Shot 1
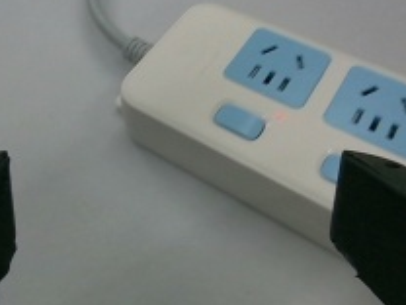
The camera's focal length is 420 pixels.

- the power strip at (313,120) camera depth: 0.17m.
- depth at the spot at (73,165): 0.18m.
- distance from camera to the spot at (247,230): 0.17m.
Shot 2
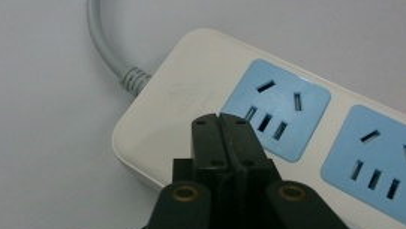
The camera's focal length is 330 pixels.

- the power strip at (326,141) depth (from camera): 0.12m.
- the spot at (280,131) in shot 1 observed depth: 0.16m.
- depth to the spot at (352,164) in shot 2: 0.12m.
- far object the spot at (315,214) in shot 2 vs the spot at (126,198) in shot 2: The spot at (126,198) in shot 2.
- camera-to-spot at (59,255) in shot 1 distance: 0.16m.
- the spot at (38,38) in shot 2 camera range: 0.19m.
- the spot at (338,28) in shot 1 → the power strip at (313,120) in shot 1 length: 0.09m.
